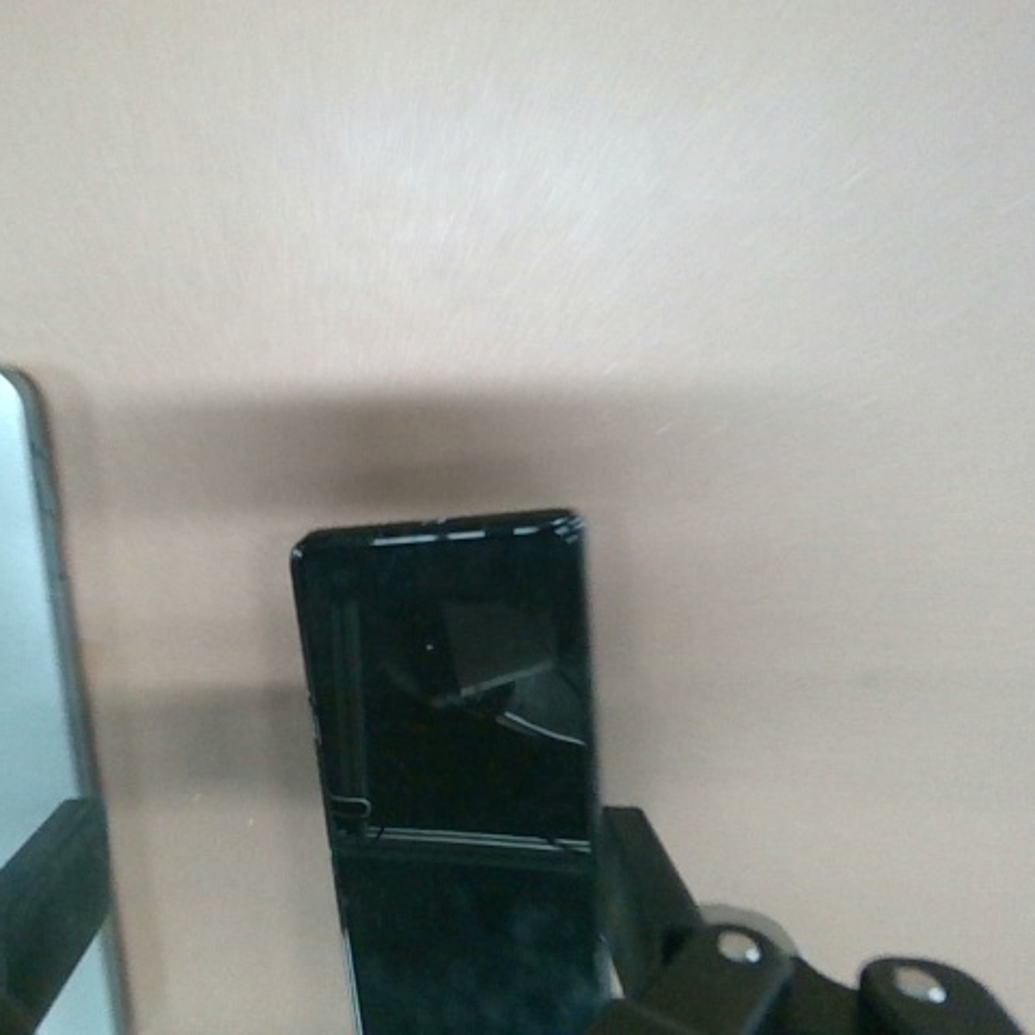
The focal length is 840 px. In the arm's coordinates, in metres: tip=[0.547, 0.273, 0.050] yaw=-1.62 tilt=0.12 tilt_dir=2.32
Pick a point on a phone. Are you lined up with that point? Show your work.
Phone: pixel (456, 736)
Going straight down, the gripper lands at: (383, 736)
Gap right in the picture ≈ 0.017 m
Gap up in the picture ≈ 0.001 m
Picture right, in the arm's axes = (cos(yaw), sin(yaw)) = (cos(-1.62), sin(-1.62)) = (-0.049, -0.999)
Picture up, in the arm's axes = (-sin(yaw), cos(yaw)) = (0.999, -0.049)
Move = gap right · picture right + gap up · picture up = 0.017 · (-0.049, -0.999) + 0.001 · (0.999, -0.049) = (0.000, -0.017) m
Goal = tip + move = (0.547, 0.273) + (0.000, -0.017) = (0.547, 0.256) m
Length of the move = √(0.000² + (-0.017)²) = 0.017 m
Lined up (within 0.02 m)? 0.017 < 0.02, so yes
